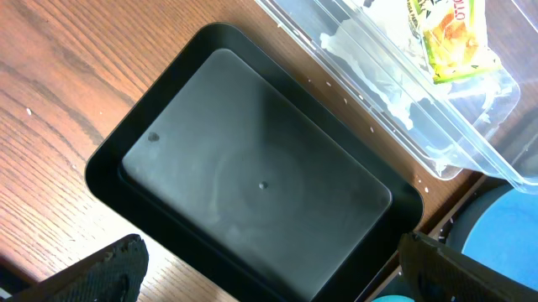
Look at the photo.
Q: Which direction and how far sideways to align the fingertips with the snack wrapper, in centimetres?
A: 15.7 right
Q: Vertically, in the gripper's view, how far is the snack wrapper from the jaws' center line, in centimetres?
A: 7.1 up
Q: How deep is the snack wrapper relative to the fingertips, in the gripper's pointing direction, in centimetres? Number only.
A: 19.6
